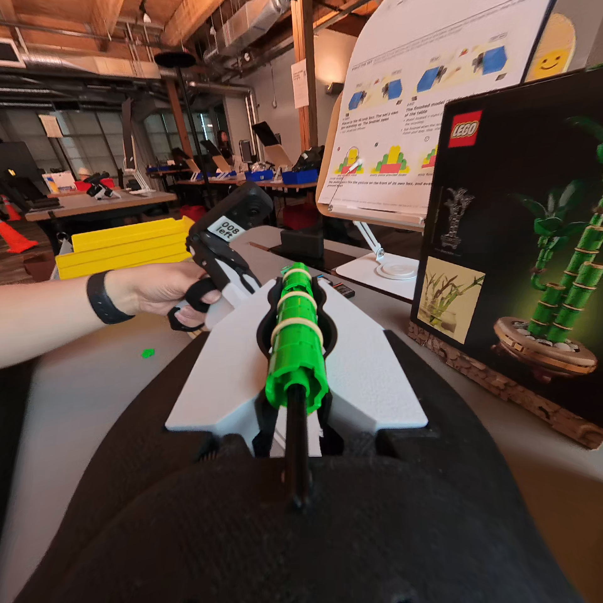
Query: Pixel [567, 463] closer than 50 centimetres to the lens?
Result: Yes.
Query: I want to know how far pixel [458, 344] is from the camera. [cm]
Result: 28.5
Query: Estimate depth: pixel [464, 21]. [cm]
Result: 31.7
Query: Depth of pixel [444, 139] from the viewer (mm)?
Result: 240
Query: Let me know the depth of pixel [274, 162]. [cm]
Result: 266.6
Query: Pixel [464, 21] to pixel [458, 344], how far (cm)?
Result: 40.2
